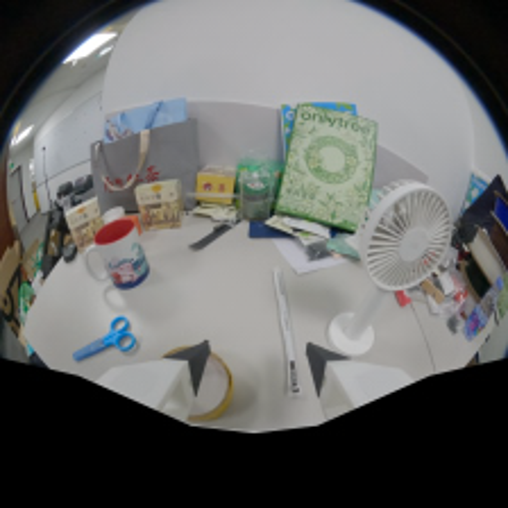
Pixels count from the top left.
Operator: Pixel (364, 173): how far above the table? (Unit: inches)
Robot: About 6.0 inches
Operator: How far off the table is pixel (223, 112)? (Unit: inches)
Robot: About 10.4 inches
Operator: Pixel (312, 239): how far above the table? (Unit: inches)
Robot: About 0.6 inches
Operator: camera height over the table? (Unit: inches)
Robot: About 8.9 inches
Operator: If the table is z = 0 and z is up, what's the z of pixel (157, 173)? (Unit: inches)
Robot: About 4.9 inches
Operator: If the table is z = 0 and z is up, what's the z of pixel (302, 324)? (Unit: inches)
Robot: About 0.0 inches
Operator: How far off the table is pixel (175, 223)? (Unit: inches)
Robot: About 0.6 inches
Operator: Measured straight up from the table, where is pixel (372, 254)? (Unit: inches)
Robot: About 5.6 inches
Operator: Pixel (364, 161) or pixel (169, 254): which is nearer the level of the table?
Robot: Pixel (169, 254)
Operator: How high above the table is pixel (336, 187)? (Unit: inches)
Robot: About 4.3 inches
